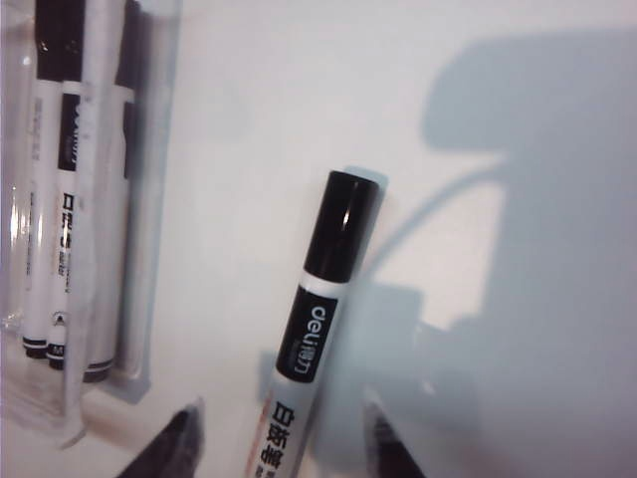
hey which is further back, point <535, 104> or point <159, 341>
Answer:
point <159, 341>
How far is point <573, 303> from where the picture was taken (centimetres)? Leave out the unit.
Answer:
11.6
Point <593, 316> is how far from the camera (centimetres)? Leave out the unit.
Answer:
11.4
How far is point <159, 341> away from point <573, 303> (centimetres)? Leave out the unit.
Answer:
14.4
